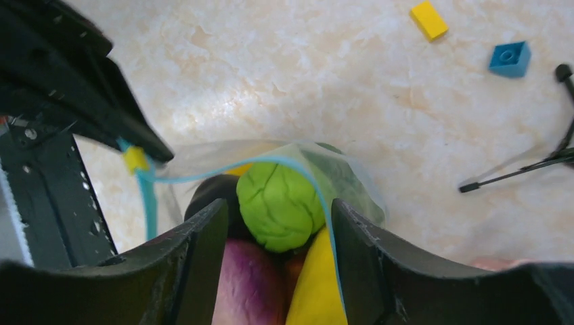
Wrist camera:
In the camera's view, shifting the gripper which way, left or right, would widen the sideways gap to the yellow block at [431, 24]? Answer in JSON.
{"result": "left"}
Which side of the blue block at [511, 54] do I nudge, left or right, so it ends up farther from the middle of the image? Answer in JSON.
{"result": "left"}
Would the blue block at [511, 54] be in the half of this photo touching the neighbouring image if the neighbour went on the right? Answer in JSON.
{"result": "yes"}
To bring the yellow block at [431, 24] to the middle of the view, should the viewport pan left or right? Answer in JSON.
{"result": "right"}
